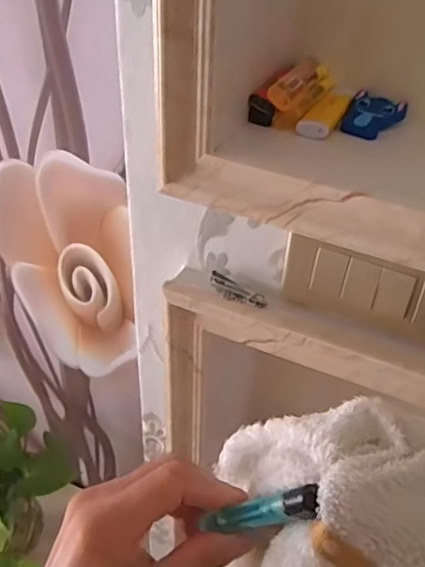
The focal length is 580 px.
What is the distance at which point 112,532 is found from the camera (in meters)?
0.24

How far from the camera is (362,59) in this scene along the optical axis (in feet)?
1.49

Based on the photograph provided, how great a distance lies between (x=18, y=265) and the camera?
2.645 feet

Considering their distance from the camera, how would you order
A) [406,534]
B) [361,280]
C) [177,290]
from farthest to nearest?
[177,290] → [361,280] → [406,534]

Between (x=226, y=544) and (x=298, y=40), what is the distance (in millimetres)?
367

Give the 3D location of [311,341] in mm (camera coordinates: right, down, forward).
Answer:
(75, 43, 431)

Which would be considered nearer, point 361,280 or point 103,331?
point 361,280

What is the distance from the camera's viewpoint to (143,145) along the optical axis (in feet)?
1.48

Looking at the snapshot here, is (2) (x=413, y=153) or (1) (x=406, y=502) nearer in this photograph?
(1) (x=406, y=502)

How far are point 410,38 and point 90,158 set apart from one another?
34.7 centimetres

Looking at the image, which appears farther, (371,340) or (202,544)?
(371,340)

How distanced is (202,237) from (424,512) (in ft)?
0.98

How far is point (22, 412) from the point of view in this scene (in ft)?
2.93

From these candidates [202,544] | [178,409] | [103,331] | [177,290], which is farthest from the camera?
[103,331]

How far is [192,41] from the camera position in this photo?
35.0 cm

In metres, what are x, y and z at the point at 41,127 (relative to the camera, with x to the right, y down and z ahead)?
(-0.183, -0.169, 0.637)

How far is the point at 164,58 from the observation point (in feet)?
1.18

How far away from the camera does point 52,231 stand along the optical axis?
72.8cm

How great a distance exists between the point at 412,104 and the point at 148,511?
365 millimetres

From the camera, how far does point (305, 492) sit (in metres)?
0.22

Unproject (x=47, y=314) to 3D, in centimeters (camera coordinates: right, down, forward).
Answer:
(-23.1, 4.3, 82.7)

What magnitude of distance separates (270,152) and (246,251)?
79 mm

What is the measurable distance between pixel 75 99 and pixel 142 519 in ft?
1.53
